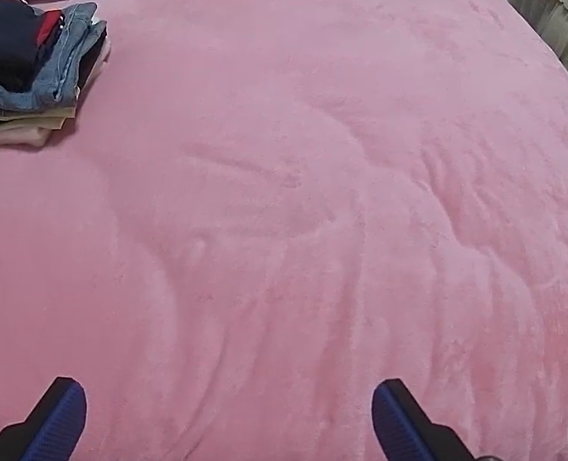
Q: How much distance separates the camera from the wide pink fleece bedspread at pixel column 277, row 213, in centimetres? If it isn't there, say "n/a".
A: 56.3 centimeters
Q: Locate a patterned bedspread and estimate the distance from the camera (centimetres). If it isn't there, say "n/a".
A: n/a
